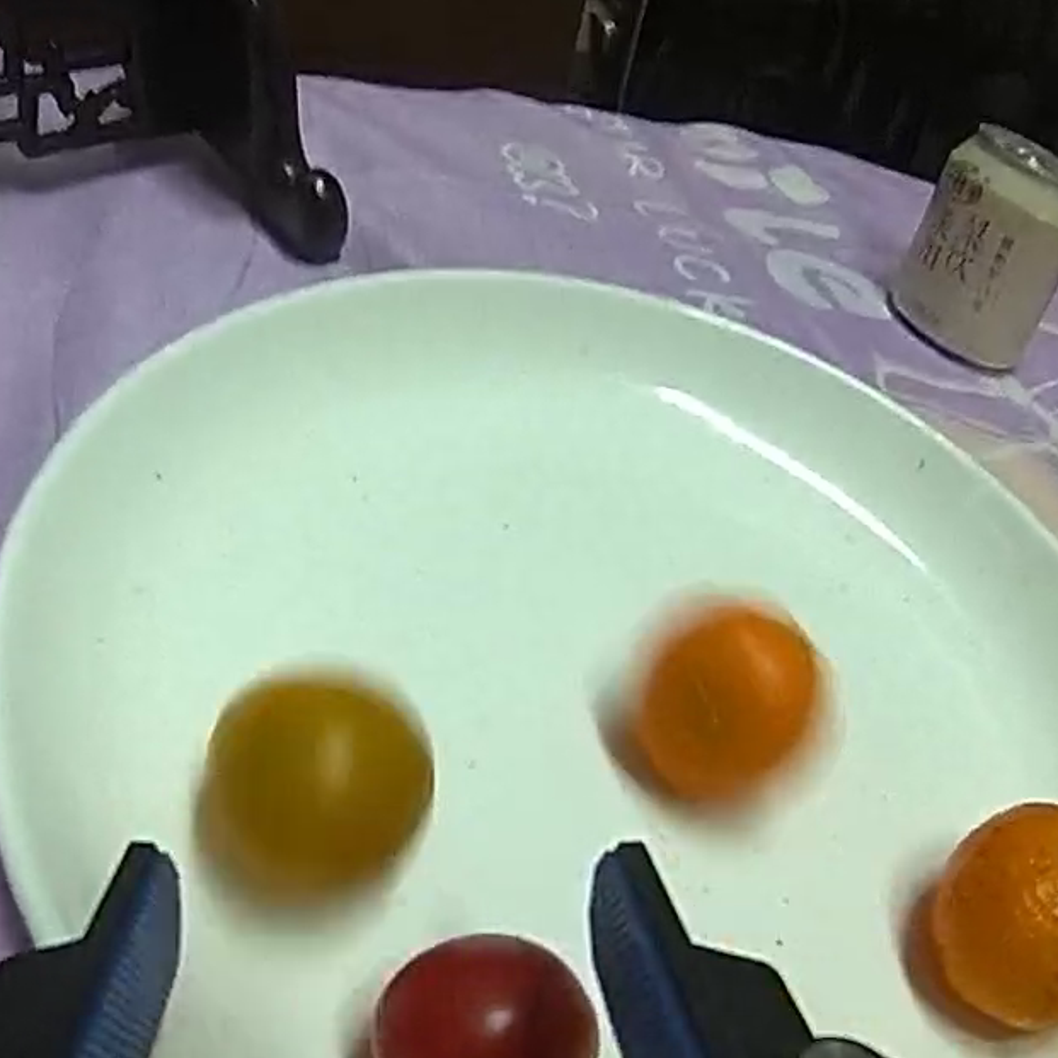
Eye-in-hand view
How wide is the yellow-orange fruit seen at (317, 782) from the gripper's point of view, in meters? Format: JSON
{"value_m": 0.037}
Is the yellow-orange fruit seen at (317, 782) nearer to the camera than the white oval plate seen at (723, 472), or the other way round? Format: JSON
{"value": "yellow-orange fruit"}
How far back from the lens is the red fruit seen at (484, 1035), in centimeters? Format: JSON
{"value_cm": 12.9}
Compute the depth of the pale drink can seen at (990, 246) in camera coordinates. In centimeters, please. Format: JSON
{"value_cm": 34.0}
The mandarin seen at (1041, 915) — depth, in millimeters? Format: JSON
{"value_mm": 153}
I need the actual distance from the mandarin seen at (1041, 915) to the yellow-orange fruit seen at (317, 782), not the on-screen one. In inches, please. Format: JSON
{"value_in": 5.1}
